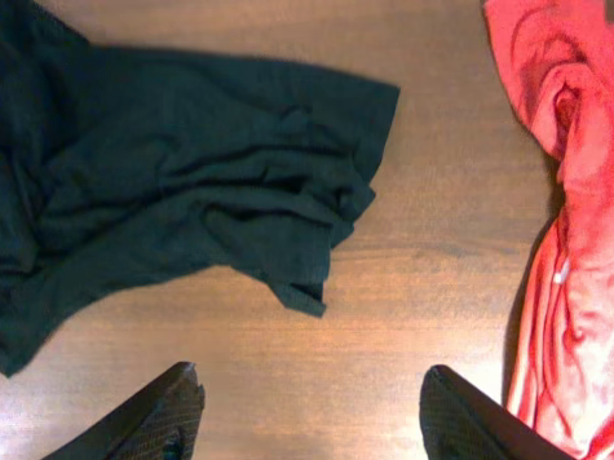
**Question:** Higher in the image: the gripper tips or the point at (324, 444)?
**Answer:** the gripper tips

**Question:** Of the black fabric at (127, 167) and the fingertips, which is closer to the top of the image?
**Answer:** the black fabric at (127, 167)

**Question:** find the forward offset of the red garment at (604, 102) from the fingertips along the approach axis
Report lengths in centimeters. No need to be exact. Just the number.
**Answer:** 34

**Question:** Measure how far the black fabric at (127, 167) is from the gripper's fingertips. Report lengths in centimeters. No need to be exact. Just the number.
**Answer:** 44

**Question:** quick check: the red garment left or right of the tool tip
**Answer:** right

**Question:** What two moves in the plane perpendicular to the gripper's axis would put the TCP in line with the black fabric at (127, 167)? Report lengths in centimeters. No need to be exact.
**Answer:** left by 21 and down by 6

